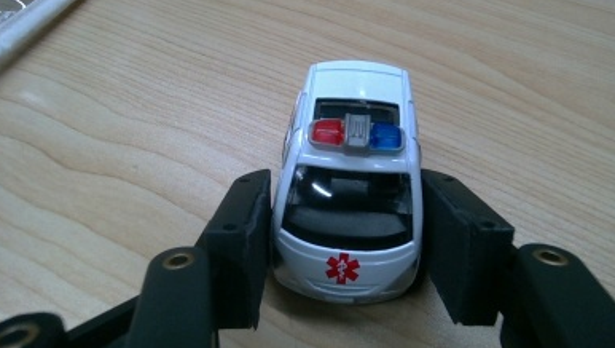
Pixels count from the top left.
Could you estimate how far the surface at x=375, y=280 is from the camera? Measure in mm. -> 78
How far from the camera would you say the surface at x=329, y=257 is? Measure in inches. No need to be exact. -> 3
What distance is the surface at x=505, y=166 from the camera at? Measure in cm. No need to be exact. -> 12
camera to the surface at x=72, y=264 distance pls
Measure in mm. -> 108
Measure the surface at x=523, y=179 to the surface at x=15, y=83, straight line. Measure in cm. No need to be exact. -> 21
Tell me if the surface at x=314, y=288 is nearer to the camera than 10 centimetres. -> Yep.
